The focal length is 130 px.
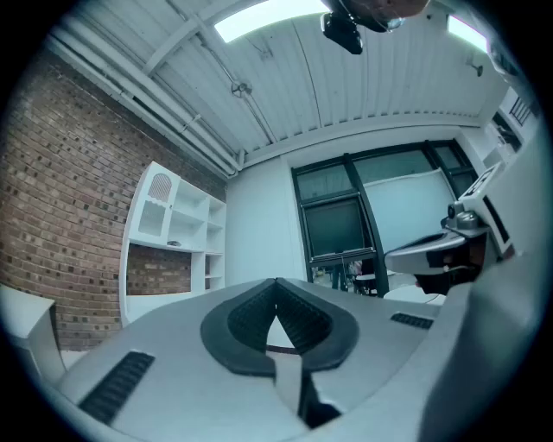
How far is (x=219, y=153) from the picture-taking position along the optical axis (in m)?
1.675

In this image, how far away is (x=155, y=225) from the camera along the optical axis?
31.94 inches

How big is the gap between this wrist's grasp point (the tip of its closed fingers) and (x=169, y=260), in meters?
1.495

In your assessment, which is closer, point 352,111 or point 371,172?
point 352,111

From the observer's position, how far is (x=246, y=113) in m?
1.429

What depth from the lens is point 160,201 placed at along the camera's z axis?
0.842 meters

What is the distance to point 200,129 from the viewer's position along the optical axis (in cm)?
117.4

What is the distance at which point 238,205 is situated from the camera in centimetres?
197.4

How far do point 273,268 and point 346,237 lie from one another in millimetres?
1108

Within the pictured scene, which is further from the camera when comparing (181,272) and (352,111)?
(352,111)

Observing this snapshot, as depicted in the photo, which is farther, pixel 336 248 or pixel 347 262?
pixel 336 248

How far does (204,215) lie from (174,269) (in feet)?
2.185

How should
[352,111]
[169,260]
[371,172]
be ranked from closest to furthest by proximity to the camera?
1. [169,260]
2. [352,111]
3. [371,172]

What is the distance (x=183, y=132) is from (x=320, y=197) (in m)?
1.942

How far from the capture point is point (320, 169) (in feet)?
6.865

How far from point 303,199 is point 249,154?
1.191m

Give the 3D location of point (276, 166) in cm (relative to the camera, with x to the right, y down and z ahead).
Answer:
(1.9, -81.4, 194.2)

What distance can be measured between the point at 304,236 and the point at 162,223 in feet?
5.104

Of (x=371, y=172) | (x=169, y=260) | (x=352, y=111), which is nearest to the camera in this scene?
(x=169, y=260)

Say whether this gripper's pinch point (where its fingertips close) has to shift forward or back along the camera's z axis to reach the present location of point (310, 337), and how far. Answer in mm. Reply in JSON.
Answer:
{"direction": "back", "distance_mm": 51}

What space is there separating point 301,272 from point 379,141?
2.278 m

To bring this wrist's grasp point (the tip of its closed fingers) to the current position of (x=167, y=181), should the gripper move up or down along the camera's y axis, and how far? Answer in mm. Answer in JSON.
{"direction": "up", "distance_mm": 374}

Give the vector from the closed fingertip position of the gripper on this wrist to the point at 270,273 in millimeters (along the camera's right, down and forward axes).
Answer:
(-76, 603, 1379)

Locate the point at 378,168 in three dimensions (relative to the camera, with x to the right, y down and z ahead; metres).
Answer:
(1.651, -0.798, 1.695)

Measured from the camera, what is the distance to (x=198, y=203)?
1.428 metres

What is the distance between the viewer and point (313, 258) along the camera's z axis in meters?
1.620

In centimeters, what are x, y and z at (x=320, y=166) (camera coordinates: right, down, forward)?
(75.5, -87.6, 202.8)
